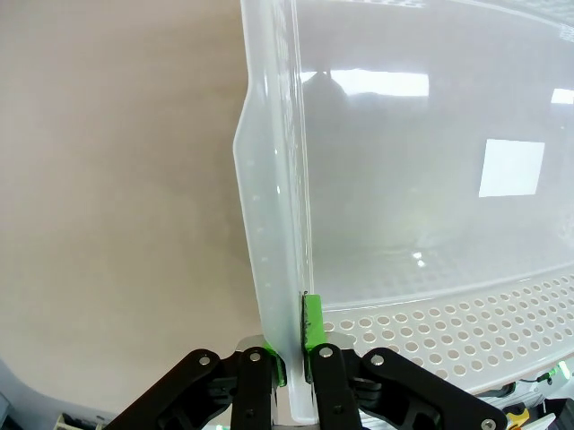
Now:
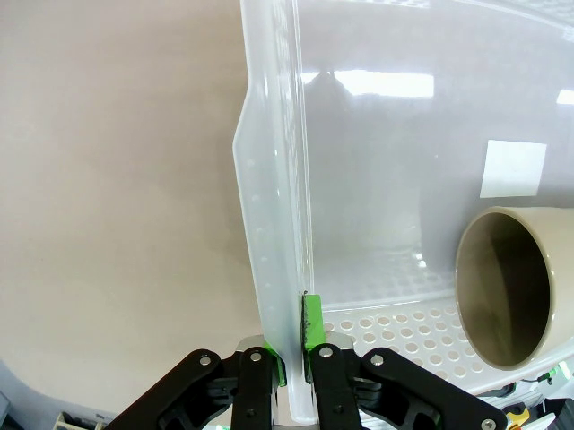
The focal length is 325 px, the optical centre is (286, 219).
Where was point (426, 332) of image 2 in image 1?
[426, 331]
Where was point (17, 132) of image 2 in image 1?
[20, 131]
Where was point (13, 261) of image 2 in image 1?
[15, 260]
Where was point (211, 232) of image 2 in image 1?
[211, 229]
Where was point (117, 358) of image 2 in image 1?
[118, 357]
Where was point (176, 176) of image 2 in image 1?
[177, 174]
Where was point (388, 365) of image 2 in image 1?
on the gripper
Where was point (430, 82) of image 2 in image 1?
[426, 82]
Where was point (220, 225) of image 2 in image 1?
[220, 222]
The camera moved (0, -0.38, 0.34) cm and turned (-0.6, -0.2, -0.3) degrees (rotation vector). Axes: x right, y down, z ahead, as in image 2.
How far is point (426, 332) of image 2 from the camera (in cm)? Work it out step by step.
Match in image 1: (426, 331)
Lens distortion: too large to triangulate
Estimated depth ≈ 18.3 cm
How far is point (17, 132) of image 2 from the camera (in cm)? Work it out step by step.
Match in image 1: (20, 131)
Lens distortion: too large to triangulate
Estimated depth ≈ 14.9 cm
